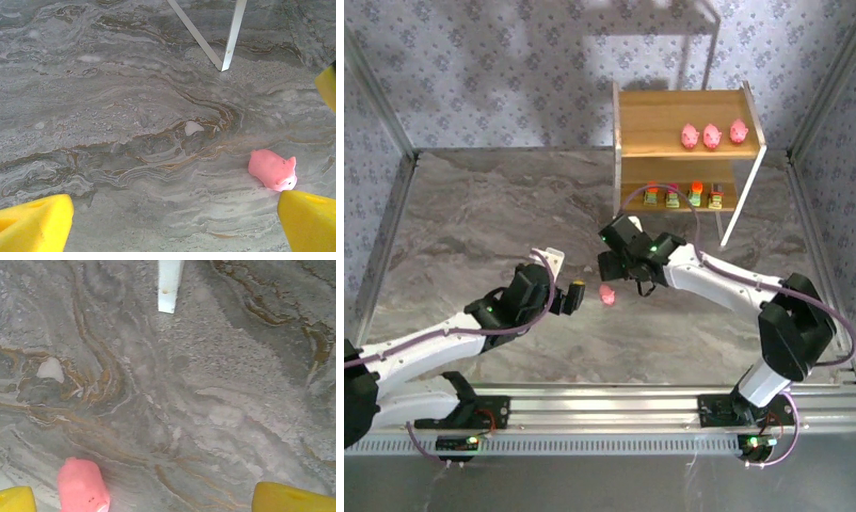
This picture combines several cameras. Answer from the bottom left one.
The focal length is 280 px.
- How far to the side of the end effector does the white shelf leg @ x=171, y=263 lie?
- Right: 1.5cm
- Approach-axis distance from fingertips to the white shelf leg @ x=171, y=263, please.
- About 9.0cm
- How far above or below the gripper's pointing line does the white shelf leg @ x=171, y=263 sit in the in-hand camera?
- Up: 7.1cm
